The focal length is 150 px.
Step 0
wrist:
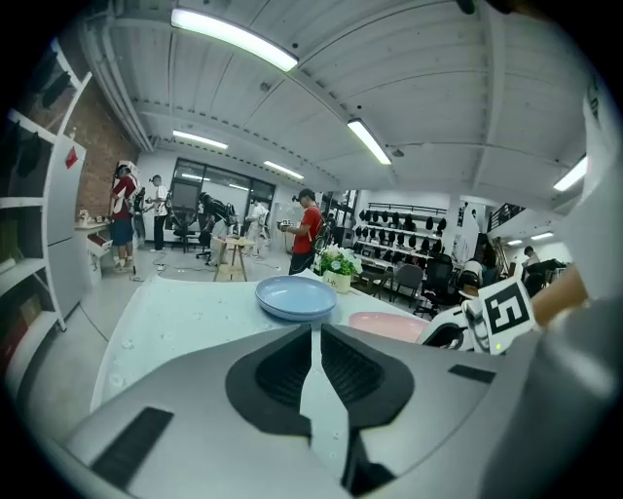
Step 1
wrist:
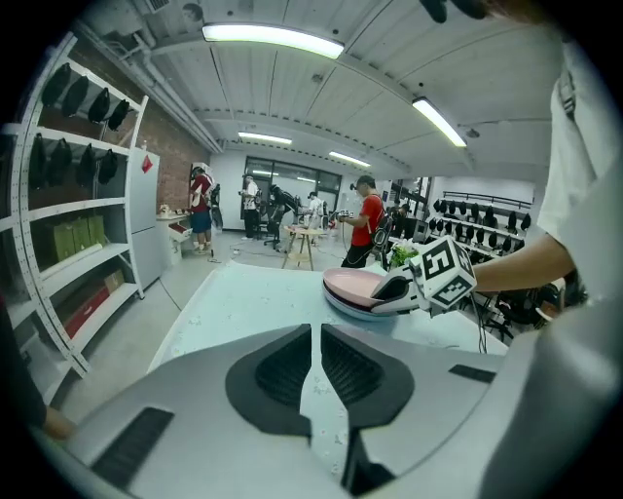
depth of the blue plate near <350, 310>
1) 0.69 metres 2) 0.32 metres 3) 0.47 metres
2
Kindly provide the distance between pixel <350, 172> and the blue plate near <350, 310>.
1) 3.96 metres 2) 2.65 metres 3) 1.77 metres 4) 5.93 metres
4
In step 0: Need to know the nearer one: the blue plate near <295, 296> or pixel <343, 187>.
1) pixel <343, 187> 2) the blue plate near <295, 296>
2
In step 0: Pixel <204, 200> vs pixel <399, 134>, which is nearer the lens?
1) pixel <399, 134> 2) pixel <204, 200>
1
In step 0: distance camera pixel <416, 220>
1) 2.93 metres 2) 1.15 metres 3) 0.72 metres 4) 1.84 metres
1
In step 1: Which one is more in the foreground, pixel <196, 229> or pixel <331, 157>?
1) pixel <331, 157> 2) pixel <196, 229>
2
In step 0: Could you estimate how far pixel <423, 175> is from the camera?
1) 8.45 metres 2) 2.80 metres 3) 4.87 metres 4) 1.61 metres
2
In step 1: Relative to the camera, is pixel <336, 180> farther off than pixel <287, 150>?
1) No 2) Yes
2
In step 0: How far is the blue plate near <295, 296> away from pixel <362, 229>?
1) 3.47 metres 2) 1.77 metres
1
